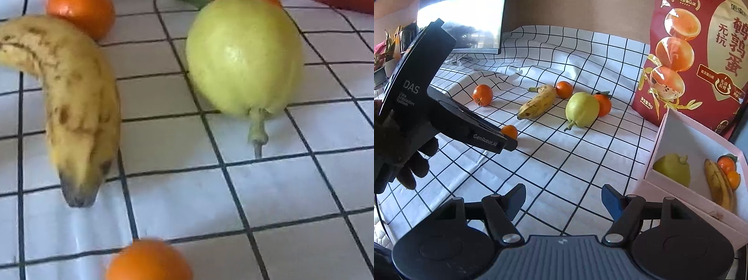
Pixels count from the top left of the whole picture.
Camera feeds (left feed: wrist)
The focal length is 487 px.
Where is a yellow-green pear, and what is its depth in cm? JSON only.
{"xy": [242, 58], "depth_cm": 21.6}
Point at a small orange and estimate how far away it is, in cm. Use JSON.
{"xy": [149, 279], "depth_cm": 16.1}
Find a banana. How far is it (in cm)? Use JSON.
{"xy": [75, 93], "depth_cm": 21.3}
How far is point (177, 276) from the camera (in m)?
0.164
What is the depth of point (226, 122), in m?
0.249
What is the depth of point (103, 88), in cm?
21.6
